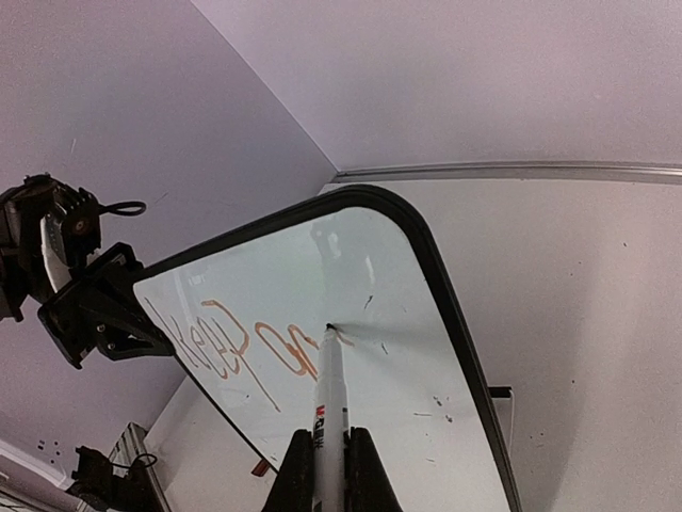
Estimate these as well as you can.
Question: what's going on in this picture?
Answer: a black gripper is holding a marker against a tilted, black-framed whiteboard with orange handwriting on it, while another robot arm grips the board's edge.

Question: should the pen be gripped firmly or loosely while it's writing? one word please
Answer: firmly

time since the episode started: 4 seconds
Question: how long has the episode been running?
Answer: 4 seconds

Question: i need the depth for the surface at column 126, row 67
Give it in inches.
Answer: 22.6 inches

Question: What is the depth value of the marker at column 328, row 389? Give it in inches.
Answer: 4.2 inches

